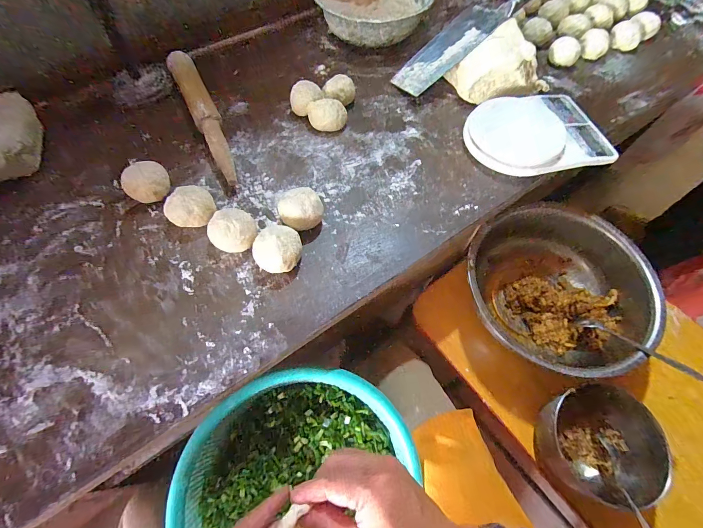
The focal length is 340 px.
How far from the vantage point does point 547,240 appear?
600 mm

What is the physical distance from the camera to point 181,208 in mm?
417

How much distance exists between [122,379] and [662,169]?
165.1cm

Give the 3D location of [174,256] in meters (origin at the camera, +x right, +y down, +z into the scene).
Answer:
(-0.223, -0.010, 0.423)

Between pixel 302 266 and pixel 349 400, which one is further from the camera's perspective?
pixel 349 400

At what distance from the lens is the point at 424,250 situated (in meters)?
0.436

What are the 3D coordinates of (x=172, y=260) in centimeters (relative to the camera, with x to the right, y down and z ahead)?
(-22.4, -0.5, 41.9)

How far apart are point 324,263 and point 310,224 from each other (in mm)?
53

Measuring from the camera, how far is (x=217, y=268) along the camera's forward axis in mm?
418

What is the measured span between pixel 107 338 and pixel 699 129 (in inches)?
64.15

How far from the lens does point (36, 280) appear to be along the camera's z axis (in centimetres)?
40.1

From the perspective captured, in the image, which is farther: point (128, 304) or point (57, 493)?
point (128, 304)

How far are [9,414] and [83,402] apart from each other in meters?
0.068

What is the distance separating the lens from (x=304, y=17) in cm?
67.2

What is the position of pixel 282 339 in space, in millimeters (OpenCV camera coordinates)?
(-78, 85, 376)

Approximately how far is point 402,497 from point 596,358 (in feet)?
1.515

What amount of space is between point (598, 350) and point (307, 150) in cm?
56.3

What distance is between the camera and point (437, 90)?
599 mm

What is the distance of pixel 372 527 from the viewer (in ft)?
0.785

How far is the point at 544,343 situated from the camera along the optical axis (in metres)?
0.556

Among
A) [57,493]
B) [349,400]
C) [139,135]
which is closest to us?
[57,493]

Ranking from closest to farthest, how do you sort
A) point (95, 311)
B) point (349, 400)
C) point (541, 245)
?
point (95, 311), point (349, 400), point (541, 245)
